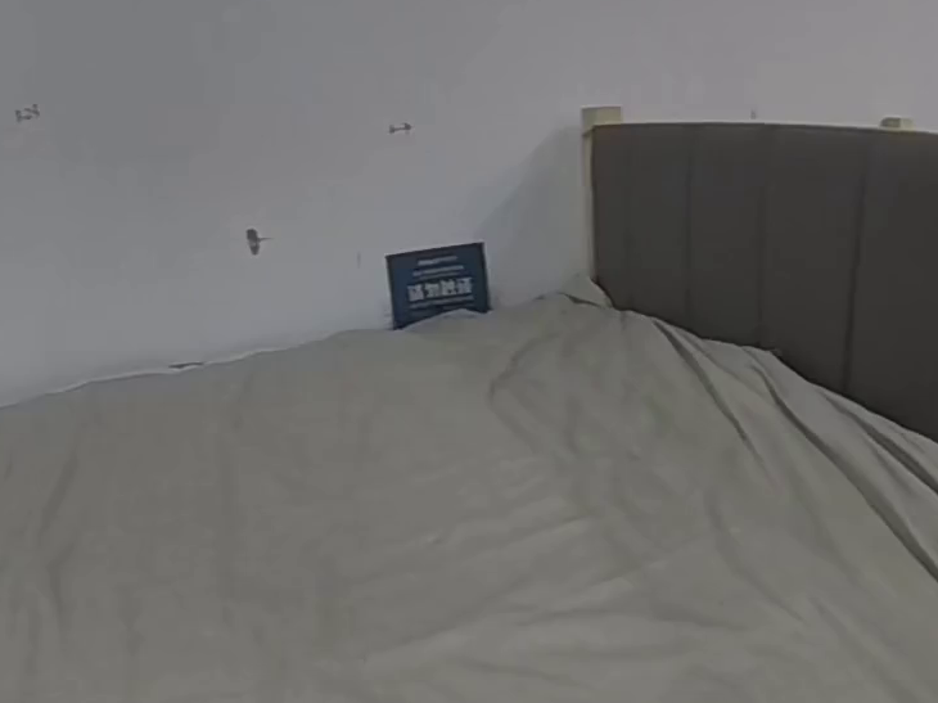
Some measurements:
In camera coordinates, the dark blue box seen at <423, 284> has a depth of 1270 mm.
